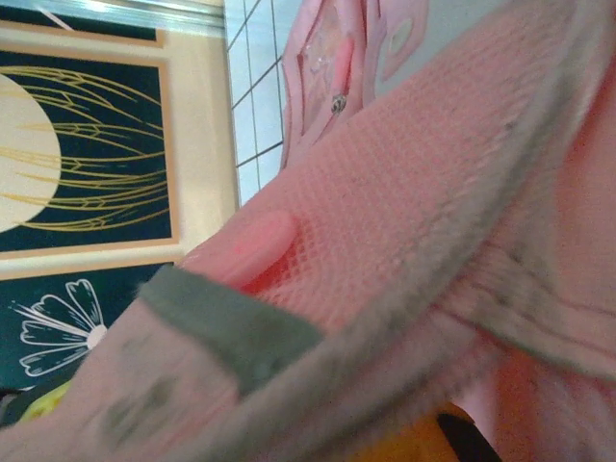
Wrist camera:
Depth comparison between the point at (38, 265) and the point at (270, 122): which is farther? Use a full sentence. Of the point at (38, 265) and the point at (270, 122), the one farther from the camera is the point at (38, 265).
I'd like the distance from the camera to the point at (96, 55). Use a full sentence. The scene depth at the point at (96, 55) is 0.630 metres.
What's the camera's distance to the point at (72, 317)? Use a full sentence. Judging by eye, the point at (72, 317) is 0.618 metres from the camera.
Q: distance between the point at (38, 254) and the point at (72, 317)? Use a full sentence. Between the point at (38, 254) and the point at (72, 317), the distance is 0.114 metres.
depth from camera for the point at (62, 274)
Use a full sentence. The scene depth at the point at (62, 274) is 0.611 metres.
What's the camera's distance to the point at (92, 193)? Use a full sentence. Relative to the camera, the point at (92, 193) sits at a depth of 0.630 metres.
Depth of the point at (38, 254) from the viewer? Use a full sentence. The point at (38, 254) lies at roughly 0.596 metres from the camera.
